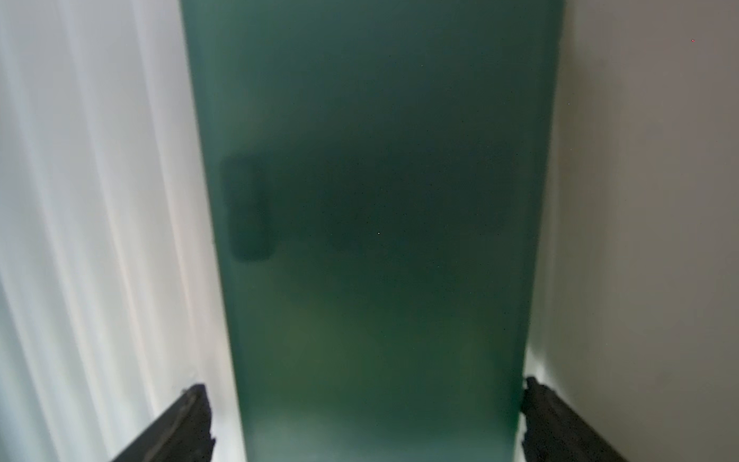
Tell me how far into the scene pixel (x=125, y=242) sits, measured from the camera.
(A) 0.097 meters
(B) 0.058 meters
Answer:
A
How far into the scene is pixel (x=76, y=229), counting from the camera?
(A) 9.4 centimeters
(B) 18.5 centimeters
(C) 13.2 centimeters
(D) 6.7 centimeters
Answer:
A
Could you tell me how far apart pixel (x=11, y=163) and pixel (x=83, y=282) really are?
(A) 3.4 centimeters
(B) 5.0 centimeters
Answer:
A
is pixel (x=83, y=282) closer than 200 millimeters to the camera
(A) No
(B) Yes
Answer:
B
